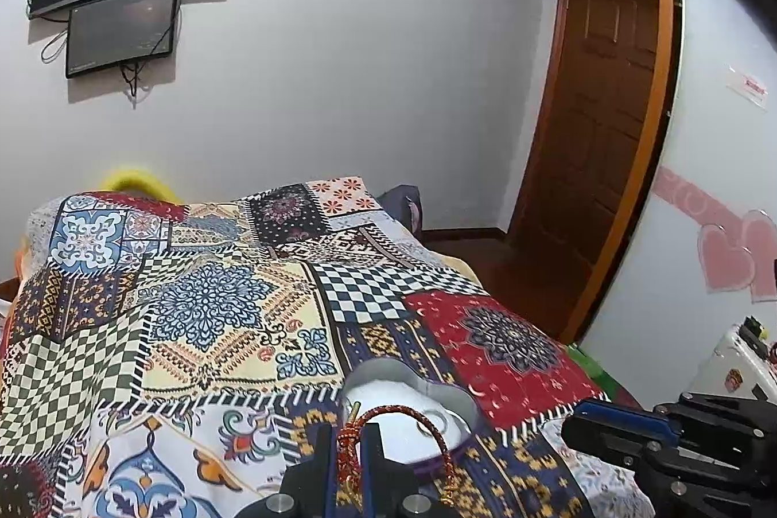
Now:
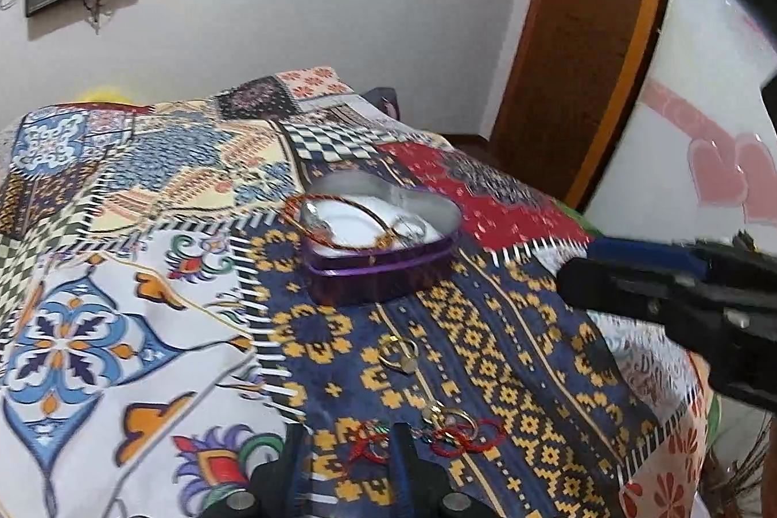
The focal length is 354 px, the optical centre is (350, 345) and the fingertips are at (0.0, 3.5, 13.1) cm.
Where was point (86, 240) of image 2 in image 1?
[140, 399]
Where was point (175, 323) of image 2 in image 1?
[235, 504]
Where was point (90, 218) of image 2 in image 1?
[140, 371]
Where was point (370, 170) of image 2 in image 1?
[400, 341]
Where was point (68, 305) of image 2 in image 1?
[140, 483]
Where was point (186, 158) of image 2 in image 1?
[228, 314]
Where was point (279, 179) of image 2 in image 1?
[316, 349]
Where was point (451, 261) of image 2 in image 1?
[466, 448]
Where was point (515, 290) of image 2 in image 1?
[517, 474]
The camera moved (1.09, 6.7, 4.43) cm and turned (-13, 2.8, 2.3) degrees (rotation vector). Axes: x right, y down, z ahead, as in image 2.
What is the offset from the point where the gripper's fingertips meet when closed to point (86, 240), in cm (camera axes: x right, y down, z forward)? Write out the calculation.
Same point in image 1: (140, 399)
Lens distortion: too large to triangulate
Depth by eye ≈ 18.3 cm
Right of the camera ≈ -17.9 cm
Down from the camera ≈ -7.2 cm
From the fingertips = (right, down, depth) - fingertips = (-17.9, -7.2, 18.3) - (0.0, 3.5, 13.1) = (-17.9, -10.7, 5.2) cm
Is that point where the fingertips would close? no
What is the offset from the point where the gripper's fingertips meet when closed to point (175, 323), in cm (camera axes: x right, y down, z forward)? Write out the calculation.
Same point in image 1: (235, 504)
Lens distortion: too large to triangulate
Depth by eye ≈ 16.3 cm
Right of the camera ≈ -8.8 cm
Down from the camera ≈ -1.1 cm
From the fingertips = (right, down, depth) - fingertips = (-8.8, -1.1, 16.3) - (0.0, 3.5, 13.1) = (-8.8, -4.6, 3.2) cm
Is that point where the fingertips would close? no
